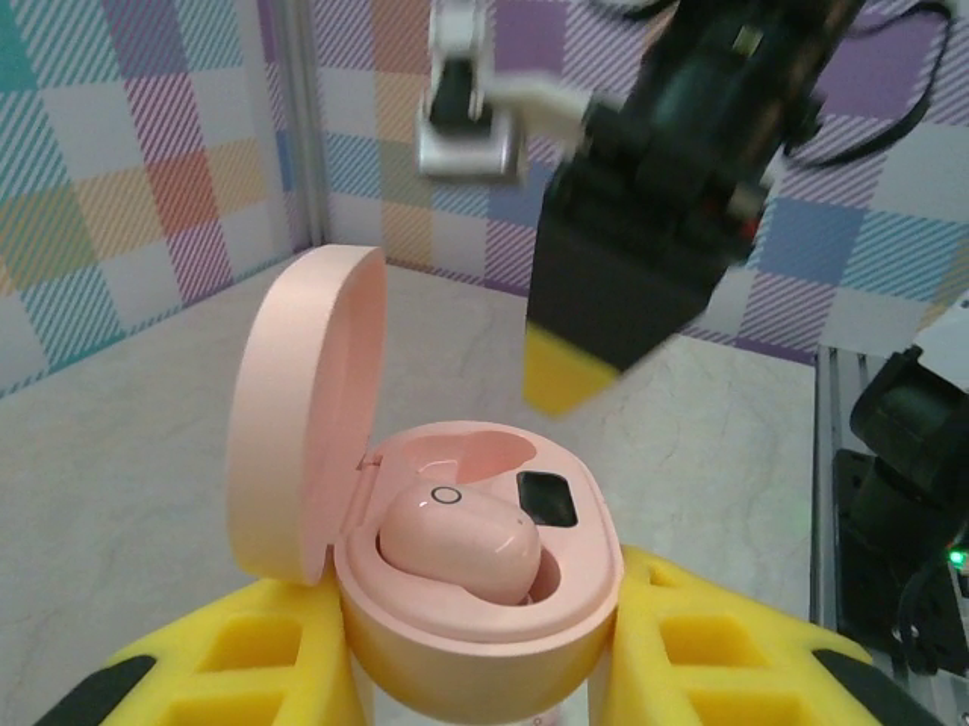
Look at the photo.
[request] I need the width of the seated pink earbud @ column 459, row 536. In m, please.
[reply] To fit around the seated pink earbud @ column 459, row 536, the fingers should spread 0.012 m.
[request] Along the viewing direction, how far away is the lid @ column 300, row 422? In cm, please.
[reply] In this image, the depth of the lid @ column 300, row 422 is roughly 5.7 cm.
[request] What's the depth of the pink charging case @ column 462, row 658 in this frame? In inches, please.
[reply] From the lens, the pink charging case @ column 462, row 658 is about 2.5 in away.
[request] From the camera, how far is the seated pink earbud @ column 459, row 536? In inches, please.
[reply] From the lens, the seated pink earbud @ column 459, row 536 is about 2.8 in away.
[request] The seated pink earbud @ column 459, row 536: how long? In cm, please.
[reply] In the real world, the longest dimension of the seated pink earbud @ column 459, row 536 is about 2.0 cm.
